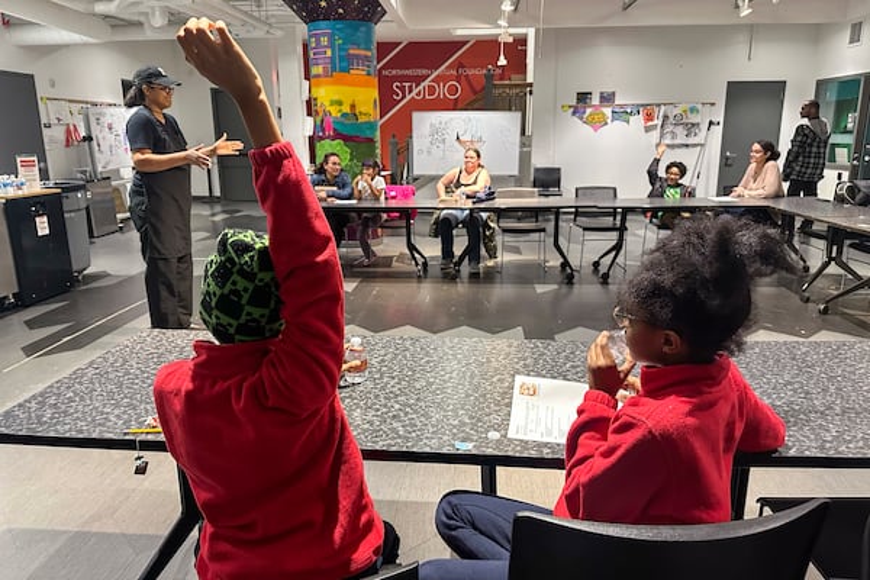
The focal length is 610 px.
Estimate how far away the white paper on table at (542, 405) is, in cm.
146.9
